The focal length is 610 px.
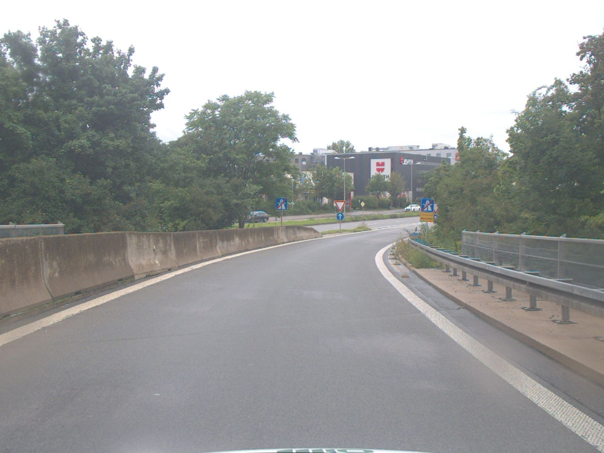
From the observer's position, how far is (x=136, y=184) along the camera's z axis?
1813 cm

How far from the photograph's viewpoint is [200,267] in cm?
1795

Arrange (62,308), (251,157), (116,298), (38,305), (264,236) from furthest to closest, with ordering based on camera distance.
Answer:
(251,157)
(264,236)
(116,298)
(62,308)
(38,305)

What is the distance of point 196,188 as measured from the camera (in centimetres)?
3198

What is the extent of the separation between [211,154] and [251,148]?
8180 millimetres

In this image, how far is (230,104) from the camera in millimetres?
39792

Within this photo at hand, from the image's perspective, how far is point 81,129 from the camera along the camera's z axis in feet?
55.1

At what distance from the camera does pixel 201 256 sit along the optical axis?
20822mm

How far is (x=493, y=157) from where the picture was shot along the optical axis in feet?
107

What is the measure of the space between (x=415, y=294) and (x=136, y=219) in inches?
326

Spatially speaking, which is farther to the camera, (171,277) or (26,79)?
(26,79)

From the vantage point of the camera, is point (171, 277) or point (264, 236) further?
point (264, 236)

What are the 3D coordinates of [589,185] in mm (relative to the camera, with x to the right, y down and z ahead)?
(7374, -1014, 15734)

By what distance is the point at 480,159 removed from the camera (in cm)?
3690

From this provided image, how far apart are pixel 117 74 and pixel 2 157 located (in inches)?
178

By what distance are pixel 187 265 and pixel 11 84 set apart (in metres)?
6.76

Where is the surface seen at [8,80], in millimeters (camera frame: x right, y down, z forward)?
(-7576, -3602, 15605)

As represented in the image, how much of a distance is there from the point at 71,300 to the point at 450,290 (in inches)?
298

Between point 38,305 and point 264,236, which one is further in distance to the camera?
point 264,236

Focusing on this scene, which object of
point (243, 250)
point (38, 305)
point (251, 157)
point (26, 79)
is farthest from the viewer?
point (251, 157)

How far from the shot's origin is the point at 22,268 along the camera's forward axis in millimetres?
8926

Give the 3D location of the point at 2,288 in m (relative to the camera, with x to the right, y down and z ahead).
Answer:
(-4.11, 0.81, 8.31)

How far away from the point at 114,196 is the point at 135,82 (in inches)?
163
